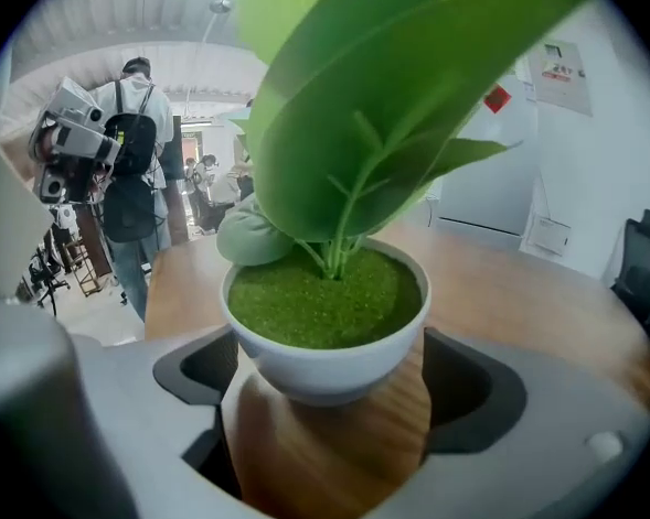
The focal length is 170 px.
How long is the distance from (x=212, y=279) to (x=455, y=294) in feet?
1.078

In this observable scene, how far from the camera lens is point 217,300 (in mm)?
178

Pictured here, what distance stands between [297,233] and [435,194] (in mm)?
1632

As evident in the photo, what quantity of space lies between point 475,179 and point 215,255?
1.117 meters

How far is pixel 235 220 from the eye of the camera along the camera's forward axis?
8.8 centimetres

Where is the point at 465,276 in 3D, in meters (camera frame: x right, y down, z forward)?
(0.212, 0.028, 0.207)

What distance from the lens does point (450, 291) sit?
0.180 meters

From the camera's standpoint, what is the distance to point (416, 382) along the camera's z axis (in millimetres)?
95

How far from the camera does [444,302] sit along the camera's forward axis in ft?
0.537

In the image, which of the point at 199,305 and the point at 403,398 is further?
the point at 199,305

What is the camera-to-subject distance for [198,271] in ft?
0.779

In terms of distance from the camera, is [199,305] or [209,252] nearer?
[199,305]

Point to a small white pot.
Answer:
(325, 352)

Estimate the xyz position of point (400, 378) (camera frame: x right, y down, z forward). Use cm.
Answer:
(5.4, 8.7, 10.1)

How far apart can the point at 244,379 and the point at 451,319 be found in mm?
197

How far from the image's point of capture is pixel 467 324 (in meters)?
0.131

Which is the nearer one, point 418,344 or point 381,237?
point 418,344

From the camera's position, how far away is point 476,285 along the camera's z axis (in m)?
0.184
